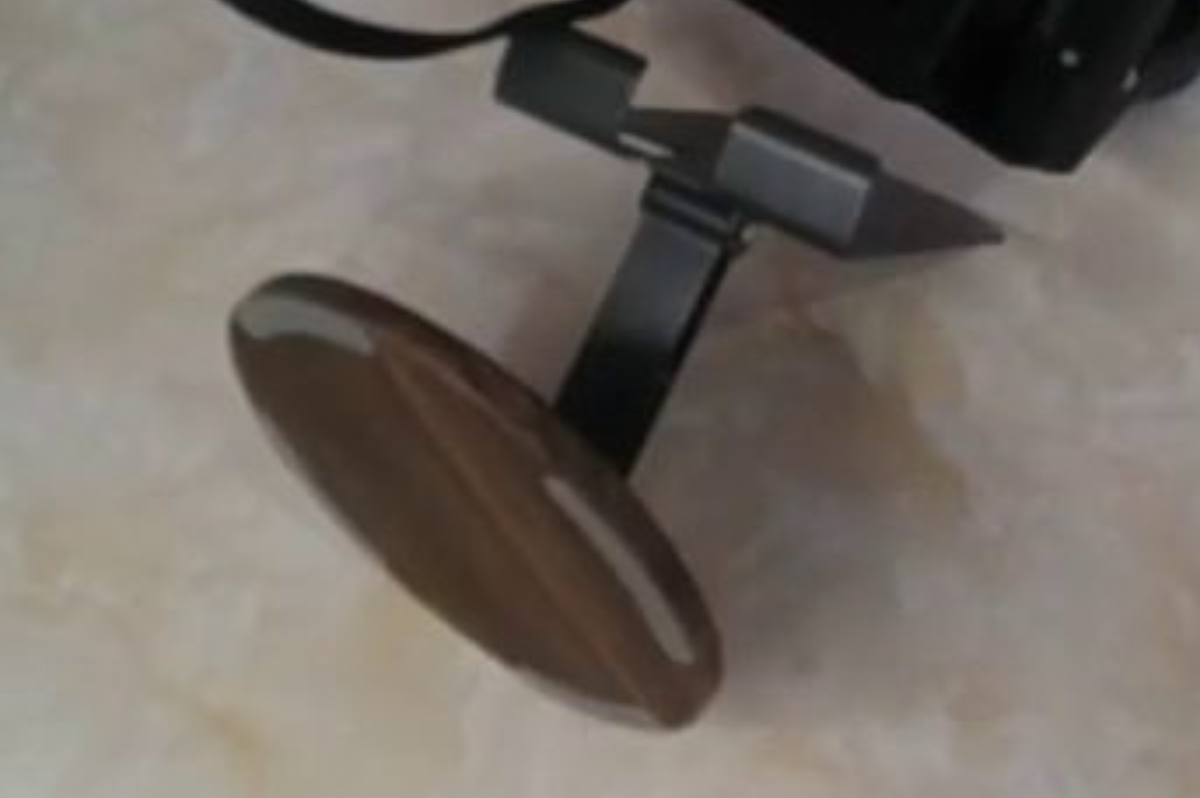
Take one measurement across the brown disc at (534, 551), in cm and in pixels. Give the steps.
Real size: about 8.8 cm
Opposite edges: (257, 292), (702, 707)
Size in pixels = sqrt((702 - 257)^2 + (707 - 292)^2) = 608 px
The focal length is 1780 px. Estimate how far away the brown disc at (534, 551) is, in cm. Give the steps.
Depth = focal length * real size / size in pixels = 1780 * 8.8 / 608 = 25.8 cm
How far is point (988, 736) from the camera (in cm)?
30.0
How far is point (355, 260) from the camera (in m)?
0.36
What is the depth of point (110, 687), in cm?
30.1
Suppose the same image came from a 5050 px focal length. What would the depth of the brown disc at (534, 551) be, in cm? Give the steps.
Depth = focal length * real size / size in pixels = 5050 * 8.8 / 608 = 73.1 cm
